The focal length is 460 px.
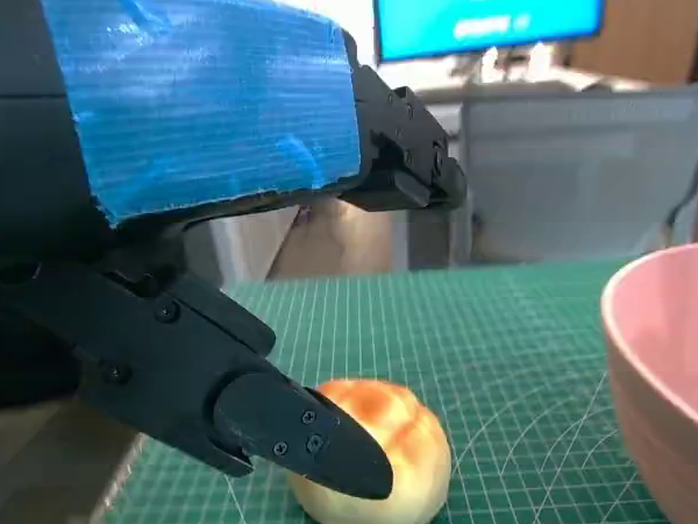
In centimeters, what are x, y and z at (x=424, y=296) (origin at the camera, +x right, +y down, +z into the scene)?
(6.4, 2.9, 38.6)

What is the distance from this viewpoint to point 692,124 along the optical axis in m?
0.790

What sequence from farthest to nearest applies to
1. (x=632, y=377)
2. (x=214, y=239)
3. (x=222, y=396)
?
1. (x=214, y=239)
2. (x=632, y=377)
3. (x=222, y=396)

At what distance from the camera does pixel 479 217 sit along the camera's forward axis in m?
1.048

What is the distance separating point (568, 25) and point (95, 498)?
4.586ft

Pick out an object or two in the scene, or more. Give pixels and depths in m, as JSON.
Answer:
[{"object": "bun", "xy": [414, 472], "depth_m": 0.187}]

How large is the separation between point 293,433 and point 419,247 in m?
1.374

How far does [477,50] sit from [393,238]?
0.609 metres

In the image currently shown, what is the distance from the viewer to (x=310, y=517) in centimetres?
20.7

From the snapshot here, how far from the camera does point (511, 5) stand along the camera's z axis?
1.152 metres

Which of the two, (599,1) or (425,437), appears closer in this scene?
(425,437)

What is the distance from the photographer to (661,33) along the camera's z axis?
3.076 metres

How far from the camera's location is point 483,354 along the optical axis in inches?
12.16

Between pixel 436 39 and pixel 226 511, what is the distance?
1216mm

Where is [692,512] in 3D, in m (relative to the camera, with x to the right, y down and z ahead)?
(0.108, 0.079, 0.140)

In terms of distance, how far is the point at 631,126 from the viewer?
2.723 feet

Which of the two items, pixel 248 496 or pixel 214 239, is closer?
pixel 248 496

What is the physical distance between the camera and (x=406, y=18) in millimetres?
1139
